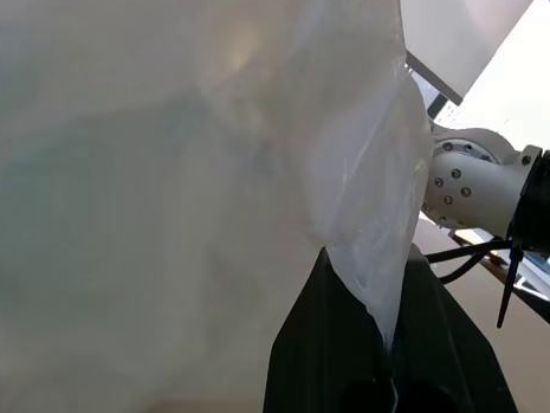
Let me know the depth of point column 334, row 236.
Estimated at 0.076 m.
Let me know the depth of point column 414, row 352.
Estimated at 0.060 m.
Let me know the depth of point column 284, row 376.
Estimated at 0.063 m.
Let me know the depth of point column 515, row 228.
Estimated at 0.250 m.
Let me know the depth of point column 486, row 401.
Estimated at 0.056 m.
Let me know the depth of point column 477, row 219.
Estimated at 0.262 m.
